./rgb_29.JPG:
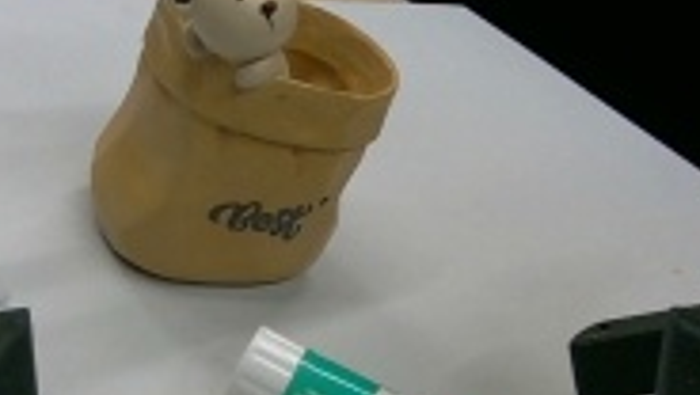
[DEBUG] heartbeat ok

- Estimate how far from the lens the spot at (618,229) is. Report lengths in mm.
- 438 millimeters.
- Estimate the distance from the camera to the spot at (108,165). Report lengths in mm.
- It's 257 millimeters away.
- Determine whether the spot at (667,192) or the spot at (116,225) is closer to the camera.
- Looks like the spot at (116,225).
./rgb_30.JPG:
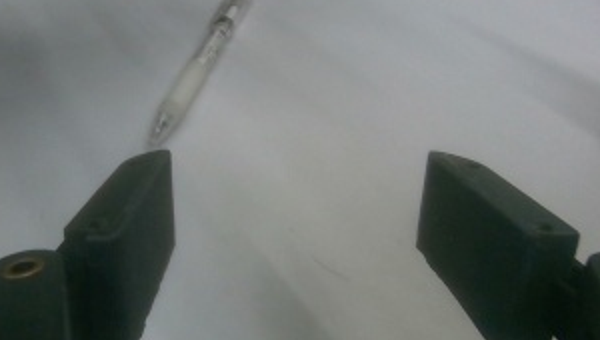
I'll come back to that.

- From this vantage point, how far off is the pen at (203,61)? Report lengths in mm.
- I'd estimate 217 millimeters.
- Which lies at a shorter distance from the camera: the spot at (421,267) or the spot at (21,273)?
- The spot at (21,273) is closer to the camera.
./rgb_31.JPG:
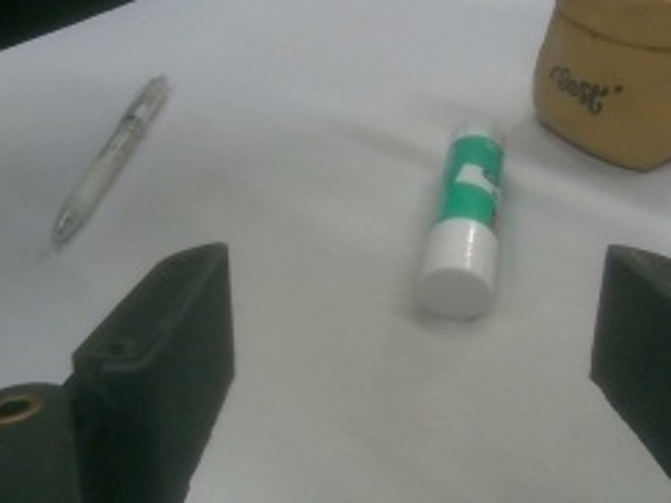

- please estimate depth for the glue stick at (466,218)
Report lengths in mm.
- Around 212 millimeters.
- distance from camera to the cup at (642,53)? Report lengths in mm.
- It's roughly 225 millimeters from the lens.
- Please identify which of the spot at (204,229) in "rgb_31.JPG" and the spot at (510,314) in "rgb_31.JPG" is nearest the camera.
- That would be the spot at (510,314) in "rgb_31.JPG".
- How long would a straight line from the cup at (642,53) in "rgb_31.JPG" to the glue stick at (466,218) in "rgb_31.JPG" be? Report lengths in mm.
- About 98 millimeters, straight-line.
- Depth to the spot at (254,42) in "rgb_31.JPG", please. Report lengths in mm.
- Somewhere near 411 millimeters.
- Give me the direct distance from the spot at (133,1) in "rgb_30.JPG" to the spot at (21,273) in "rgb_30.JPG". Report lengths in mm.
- I'd say 242 millimeters.
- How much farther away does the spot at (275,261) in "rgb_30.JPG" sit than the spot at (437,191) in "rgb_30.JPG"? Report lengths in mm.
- Roughly 61 millimeters.
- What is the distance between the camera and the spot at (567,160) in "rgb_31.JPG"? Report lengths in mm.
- It's about 272 millimeters away.
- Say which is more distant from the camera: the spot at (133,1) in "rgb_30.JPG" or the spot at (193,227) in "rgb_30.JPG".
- It's the spot at (133,1) in "rgb_30.JPG".
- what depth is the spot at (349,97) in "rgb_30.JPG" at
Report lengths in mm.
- Maybe 218 millimeters.
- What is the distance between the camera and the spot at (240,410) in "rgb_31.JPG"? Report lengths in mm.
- 195 millimeters from the camera.
